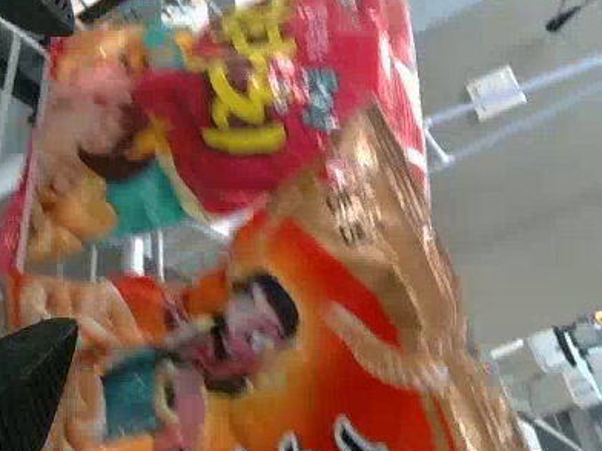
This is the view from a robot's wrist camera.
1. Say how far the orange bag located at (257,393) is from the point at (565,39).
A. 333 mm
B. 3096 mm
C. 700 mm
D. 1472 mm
D.
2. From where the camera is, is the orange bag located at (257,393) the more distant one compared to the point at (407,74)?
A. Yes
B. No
B.
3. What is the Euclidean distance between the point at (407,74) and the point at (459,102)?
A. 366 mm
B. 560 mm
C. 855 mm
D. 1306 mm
D.
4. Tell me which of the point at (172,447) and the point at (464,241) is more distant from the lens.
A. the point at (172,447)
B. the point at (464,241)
B.
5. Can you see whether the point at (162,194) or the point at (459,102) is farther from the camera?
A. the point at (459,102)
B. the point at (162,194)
A.
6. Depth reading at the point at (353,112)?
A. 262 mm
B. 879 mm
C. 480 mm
A.
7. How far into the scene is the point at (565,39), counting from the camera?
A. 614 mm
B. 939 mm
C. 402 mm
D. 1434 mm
D.
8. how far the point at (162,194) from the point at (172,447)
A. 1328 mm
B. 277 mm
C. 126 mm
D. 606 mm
C.
